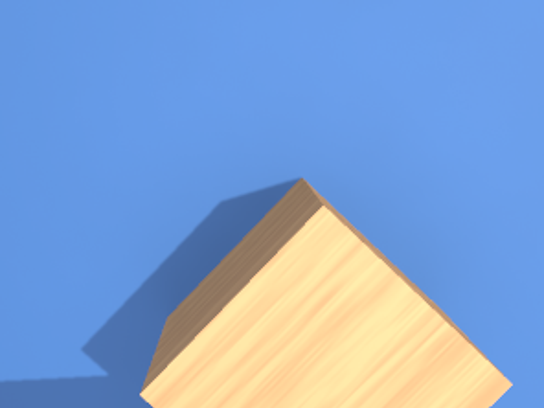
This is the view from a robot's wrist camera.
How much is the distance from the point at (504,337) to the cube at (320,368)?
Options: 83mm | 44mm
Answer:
83mm
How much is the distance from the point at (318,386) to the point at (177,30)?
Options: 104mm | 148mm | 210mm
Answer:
104mm
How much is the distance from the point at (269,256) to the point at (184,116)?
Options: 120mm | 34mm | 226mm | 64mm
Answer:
64mm
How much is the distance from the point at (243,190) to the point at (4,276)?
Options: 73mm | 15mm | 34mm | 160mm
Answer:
73mm
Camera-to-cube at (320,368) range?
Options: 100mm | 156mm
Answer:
156mm
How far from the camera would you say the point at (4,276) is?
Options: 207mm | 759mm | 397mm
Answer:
207mm
